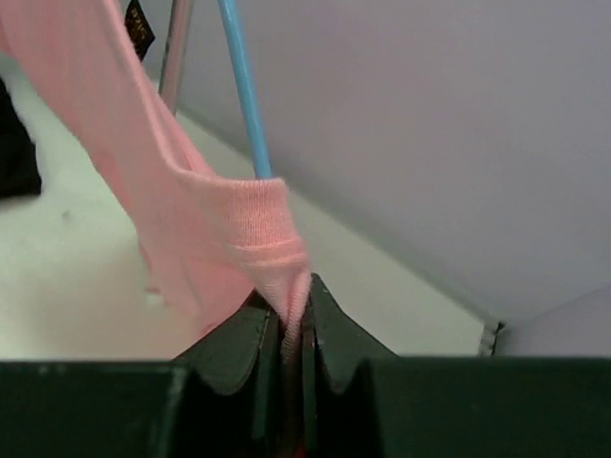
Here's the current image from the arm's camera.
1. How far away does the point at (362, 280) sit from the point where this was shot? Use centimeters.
78.0 centimeters
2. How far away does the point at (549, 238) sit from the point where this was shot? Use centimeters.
69.8 centimeters
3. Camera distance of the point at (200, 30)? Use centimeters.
69.9 centimeters
